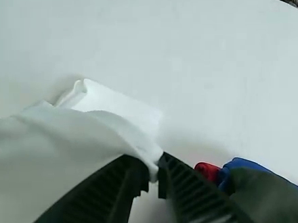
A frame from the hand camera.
Input: Let me know the depth of point (x=205, y=192).
A: 6.9 cm
B: 10.5 cm
Output: B
Input: Which is closer to where the photo was taken from, point (x=121, y=163) or point (x=19, y=26)?
A: point (x=121, y=163)
B: point (x=19, y=26)
Output: A
Input: Tell which is farther away: point (x=41, y=83) or point (x=204, y=182).
A: point (x=204, y=182)
B: point (x=41, y=83)
Output: B
Input: How far is point (x=255, y=102) from where the picture was taken?
A: 65.1 cm
B: 95.8 cm
C: 44.2 cm
D: 30.1 cm
Output: D
Input: Taking 60 cm as the threshold, is point (x=192, y=72) beyond it from the camera?
A: No
B: Yes
Output: A
